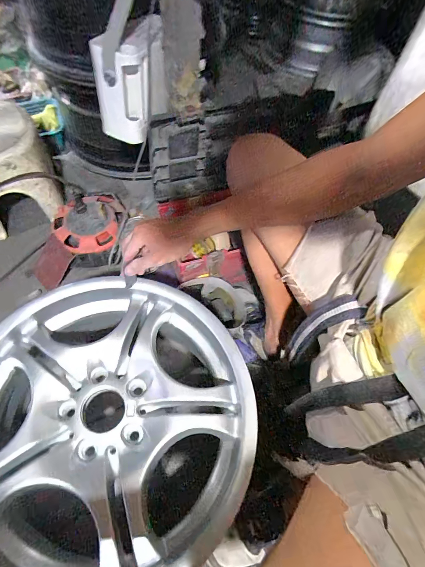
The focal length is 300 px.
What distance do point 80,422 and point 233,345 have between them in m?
0.269

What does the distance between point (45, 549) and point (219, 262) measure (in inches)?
22.77

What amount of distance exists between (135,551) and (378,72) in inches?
54.56

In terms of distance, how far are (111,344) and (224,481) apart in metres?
0.276

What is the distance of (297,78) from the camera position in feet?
3.223

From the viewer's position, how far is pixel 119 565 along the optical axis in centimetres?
35.1

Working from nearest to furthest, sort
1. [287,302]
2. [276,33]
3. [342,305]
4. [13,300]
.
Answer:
[342,305] < [287,302] < [13,300] < [276,33]

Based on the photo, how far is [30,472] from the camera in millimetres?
372

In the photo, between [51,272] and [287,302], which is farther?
[51,272]

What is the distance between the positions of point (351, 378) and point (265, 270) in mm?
305

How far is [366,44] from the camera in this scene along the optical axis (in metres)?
0.988

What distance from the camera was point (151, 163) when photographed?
672 mm

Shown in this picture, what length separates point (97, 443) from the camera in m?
0.427

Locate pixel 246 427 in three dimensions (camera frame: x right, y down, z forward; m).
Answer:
(0.048, 0.218, 0.447)

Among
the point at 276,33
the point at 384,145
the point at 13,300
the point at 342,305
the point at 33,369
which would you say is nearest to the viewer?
the point at 384,145

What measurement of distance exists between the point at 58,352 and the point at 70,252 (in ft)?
1.076

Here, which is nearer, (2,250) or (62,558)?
(62,558)

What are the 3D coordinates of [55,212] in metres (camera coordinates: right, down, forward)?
(-0.439, -0.193, 0.805)

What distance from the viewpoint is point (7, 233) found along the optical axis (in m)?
0.790

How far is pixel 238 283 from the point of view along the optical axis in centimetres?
82.5

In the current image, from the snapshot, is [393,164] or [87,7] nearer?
[393,164]

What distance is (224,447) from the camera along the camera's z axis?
45.4 centimetres

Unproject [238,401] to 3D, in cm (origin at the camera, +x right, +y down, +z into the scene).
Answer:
(3.7, 19.1, 47.6)
